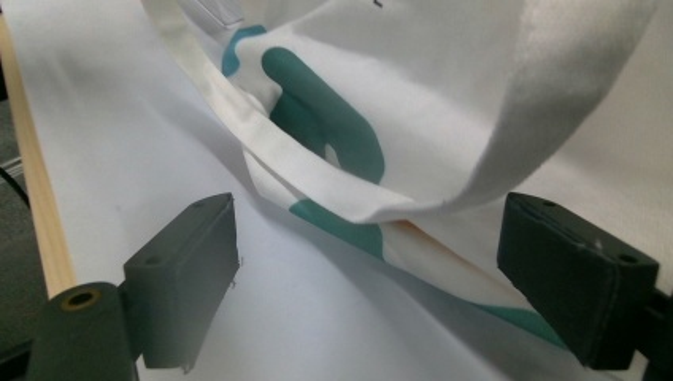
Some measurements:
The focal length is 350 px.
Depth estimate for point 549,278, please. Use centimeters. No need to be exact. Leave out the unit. 8
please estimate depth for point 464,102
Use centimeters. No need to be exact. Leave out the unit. 15
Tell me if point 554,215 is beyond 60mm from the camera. Yes
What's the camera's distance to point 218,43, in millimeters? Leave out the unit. 357
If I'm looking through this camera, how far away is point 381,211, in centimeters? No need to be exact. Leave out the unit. 16
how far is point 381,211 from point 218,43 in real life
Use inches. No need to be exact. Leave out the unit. 11
